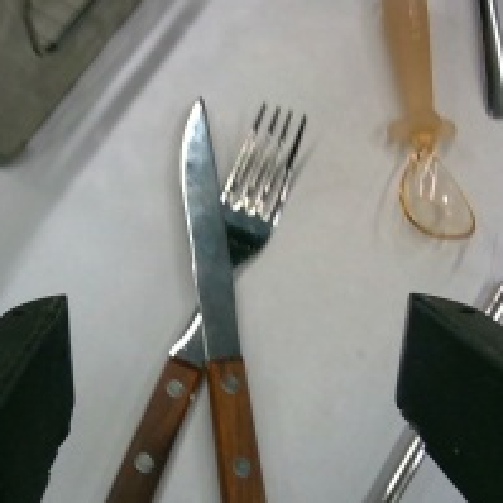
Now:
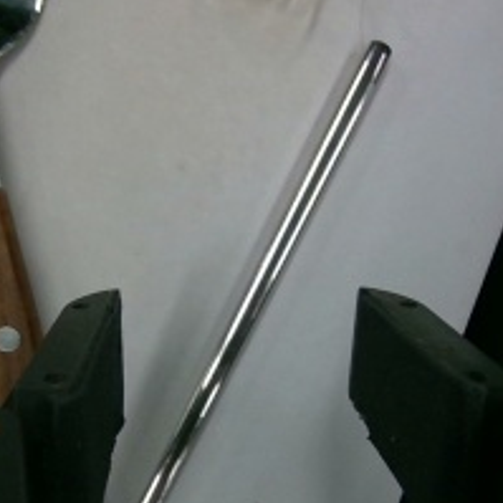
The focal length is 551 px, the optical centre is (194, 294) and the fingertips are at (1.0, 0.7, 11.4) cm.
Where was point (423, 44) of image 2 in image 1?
out of view
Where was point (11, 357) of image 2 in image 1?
[243, 482]
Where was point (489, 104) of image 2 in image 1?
out of view
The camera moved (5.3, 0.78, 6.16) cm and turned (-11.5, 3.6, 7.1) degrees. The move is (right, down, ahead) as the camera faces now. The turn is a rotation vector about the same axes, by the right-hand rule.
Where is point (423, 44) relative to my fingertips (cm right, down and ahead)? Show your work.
In image 1: out of view, so can't triangulate
Depth by eye ≈ 15.6 cm
Right of the camera = (x − centre x) × depth ÷ focal length = (423 − 194) × 15.6 ÷ 551 = 6.5 cm
Down from the camera = (y − centre y) × depth ÷ focal length = (44 − 294) × 15.6 ÷ 551 = -7.1 cm
From the fingertips = (right, down, depth) − fingertips = (6.5, -7.1, 15.6) − (1.0, 0.7, 11.4) = (5.5, -7.8, 4.2) cm
Would the fingertips close on that exact spot? no
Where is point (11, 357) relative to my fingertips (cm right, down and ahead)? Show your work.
In image 1: (243, 482)
Lens distortion: small
Without the rotation = (243, 482) rotated by (11.5, -3.6, -7.1) degrees = (222, 360)
Shift in x = 222 − 11 = 211 px
Pixels from centre = 222 − 194 = 28 px
Depth = (focal length × move right − pixels from centre × move ahead) ÷ shift = (551 × 5.3 − 28 × 6.16) ÷ 211 = (2920.3 − 172.48) ÷ 211 = 2747.82 ÷ 211 = 13.0 cm
Right of the camera = (x − centre x) × depth ÷ focal length = (11 − 194) × 13.0 ÷ 551 = -4.3 cm
Down from the camera = (y − centre y) × depth ÷ focal length = (357 − 294) × 13.0 ÷ 551 = 1.5 cm
From the fingertips = (right, down, depth) − fingertips = (-4.3, 1.5, 13.0) − (1.0, 0.7, 11.4) = (-5.3, 0.8, 1.6) cm
Would the fingertips close on that exact spot? no
